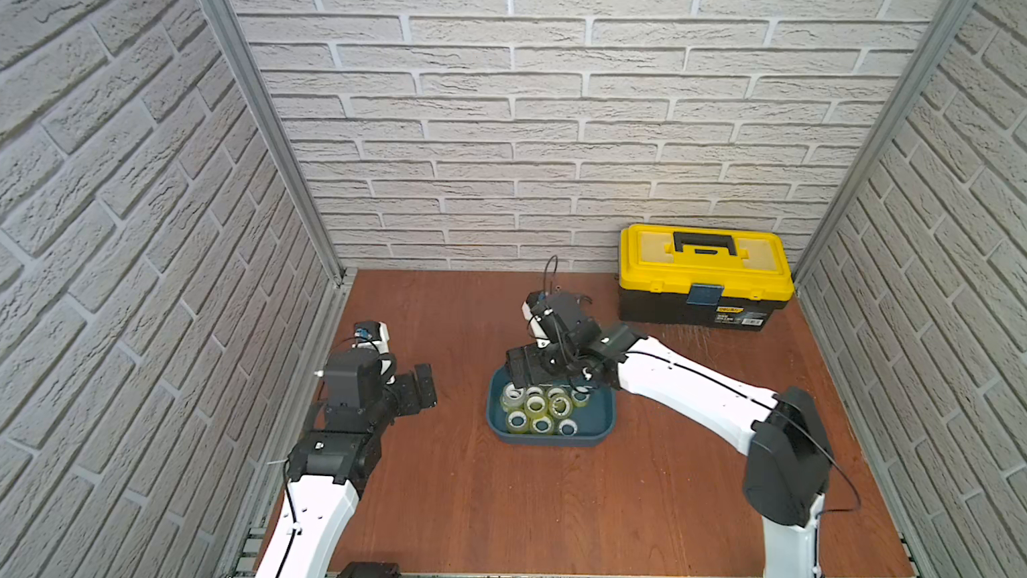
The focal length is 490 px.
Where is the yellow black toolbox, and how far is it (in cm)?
(733, 278), 100.4 cm
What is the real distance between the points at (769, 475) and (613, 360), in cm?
21.2
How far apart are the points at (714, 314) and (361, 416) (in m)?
0.794
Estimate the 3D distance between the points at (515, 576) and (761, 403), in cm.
53.7
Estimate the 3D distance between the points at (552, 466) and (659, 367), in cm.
42.4
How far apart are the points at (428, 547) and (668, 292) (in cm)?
66.3
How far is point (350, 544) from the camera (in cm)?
82.9
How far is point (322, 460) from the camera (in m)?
0.524
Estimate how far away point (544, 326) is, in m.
0.686
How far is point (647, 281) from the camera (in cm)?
101.3
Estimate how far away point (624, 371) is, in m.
0.614
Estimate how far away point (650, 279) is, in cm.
101.3
